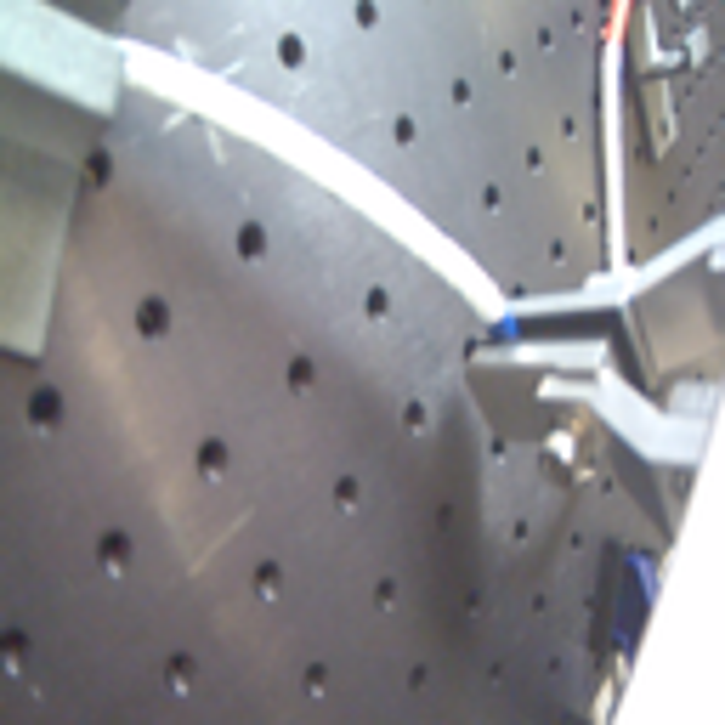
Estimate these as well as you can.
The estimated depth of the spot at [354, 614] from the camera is 5.7 inches.
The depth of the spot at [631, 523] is 9.1 inches.
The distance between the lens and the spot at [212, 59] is 4.6 inches.
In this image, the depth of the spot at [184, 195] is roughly 4.6 inches.
